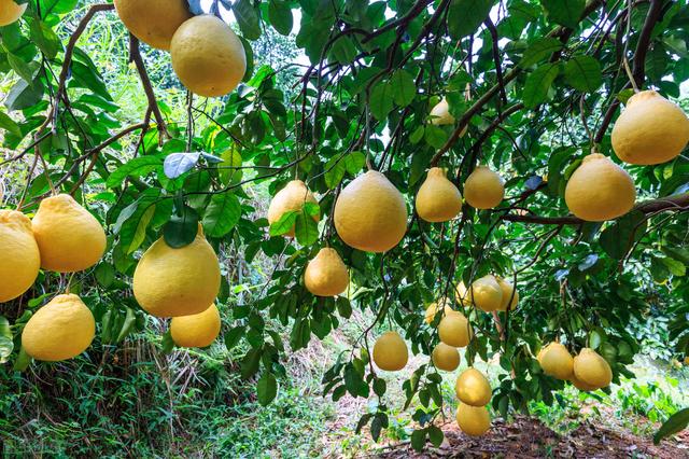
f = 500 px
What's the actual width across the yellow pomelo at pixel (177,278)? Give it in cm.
15.3
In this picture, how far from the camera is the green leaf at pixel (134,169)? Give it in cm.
88.2
